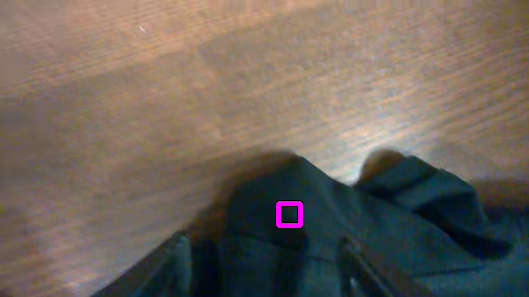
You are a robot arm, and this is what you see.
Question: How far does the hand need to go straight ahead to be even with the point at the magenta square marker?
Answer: 39 mm.

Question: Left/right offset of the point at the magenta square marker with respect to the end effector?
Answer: 13 mm to the right.

